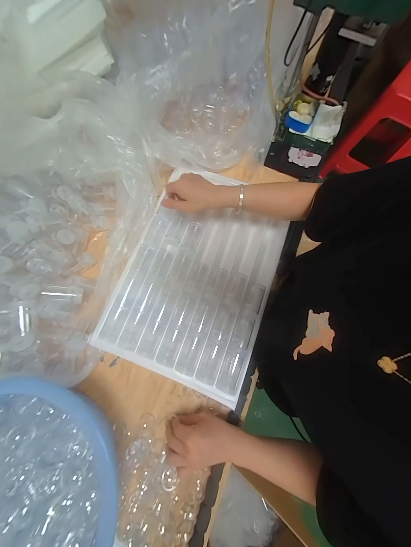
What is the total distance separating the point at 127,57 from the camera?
0.40m

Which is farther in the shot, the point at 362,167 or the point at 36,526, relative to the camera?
the point at 362,167

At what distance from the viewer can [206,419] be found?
1.062 feet

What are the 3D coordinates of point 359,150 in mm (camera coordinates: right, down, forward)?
(1013, -806, 1184)

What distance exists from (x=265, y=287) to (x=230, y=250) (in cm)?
11.5

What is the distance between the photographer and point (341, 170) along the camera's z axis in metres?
1.18

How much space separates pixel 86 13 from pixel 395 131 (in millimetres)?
1584

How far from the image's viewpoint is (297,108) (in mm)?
498

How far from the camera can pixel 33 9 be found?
36.2 centimetres

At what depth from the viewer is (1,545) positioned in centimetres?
24.1

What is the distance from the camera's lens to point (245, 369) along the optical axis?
35.9 cm

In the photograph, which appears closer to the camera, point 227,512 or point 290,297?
point 290,297

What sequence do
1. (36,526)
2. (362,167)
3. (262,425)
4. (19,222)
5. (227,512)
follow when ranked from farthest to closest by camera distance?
(362,167) → (262,425) → (227,512) → (19,222) → (36,526)

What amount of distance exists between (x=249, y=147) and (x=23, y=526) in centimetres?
83.1

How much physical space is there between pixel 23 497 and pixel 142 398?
0.19 m

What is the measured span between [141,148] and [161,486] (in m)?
0.67

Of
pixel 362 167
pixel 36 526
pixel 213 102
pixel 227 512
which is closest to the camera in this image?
pixel 36 526

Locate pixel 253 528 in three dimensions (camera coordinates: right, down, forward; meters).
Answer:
(0.186, 0.983, 0.695)

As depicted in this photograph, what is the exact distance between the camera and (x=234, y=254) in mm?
419

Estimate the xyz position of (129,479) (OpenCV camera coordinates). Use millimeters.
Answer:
(-142, 383, 335)

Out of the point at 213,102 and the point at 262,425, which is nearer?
the point at 213,102

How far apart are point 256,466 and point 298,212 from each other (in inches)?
17.86

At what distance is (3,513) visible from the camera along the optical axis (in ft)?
0.82
